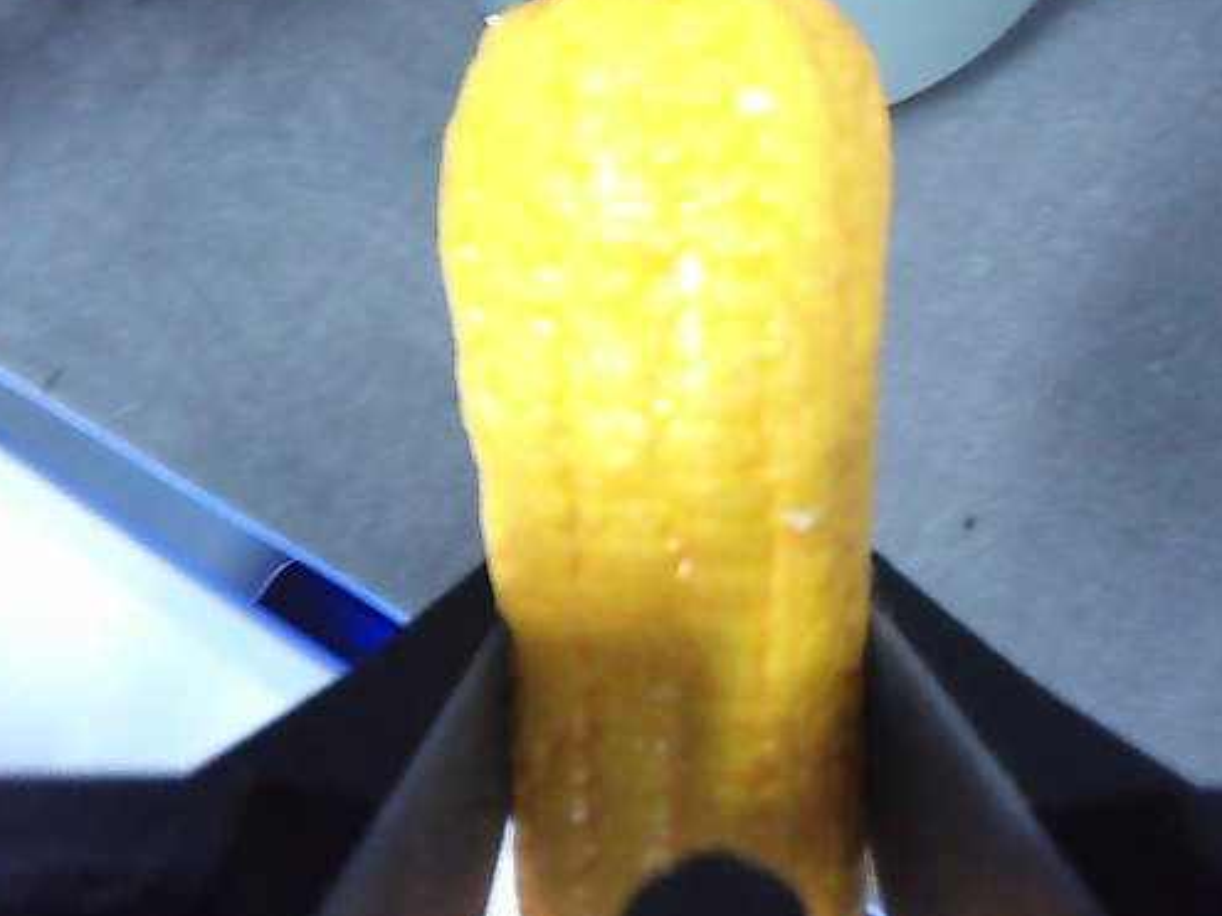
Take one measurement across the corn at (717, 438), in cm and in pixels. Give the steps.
Physical size ~ 3.7 cm
Edges: (470, 438), (872, 438)
Size in pixels = 872 - 470 = 402 px
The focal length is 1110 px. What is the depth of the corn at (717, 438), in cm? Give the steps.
Depth = focal length * physical size / size in pixels = 1110 * 3.7 / 402 = 10.2 cm
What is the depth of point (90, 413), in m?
0.428
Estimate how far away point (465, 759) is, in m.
0.096
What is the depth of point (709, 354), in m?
0.092
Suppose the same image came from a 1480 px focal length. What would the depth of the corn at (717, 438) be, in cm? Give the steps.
Depth = focal length * physical size / size in pixels = 1480 * 3.7 / 402 = 13.6 cm
